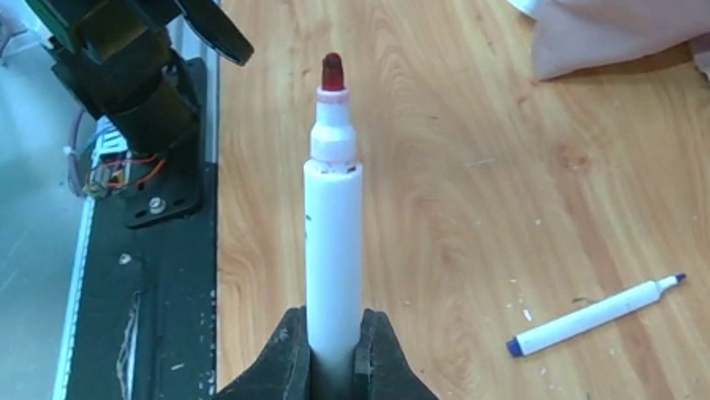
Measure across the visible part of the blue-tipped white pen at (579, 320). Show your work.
Physical size ≈ 11.1 cm
Edge pixels: (510, 350), (685, 277)
Apparent size = sqrt((685 - 510)^2 + (350 - 277)^2) = 190 px
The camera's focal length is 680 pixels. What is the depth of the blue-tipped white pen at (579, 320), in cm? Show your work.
Distance from the camera = focal length * physical size / apparent size = 680 * 11.1 / 190 = 39.7 cm
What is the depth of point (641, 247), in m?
0.42
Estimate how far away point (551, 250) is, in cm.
44.0
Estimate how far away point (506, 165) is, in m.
0.49
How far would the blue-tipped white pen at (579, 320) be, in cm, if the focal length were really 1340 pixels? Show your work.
Distance from the camera = focal length * physical size / apparent size = 1340 * 11.1 / 190 = 78.3 cm
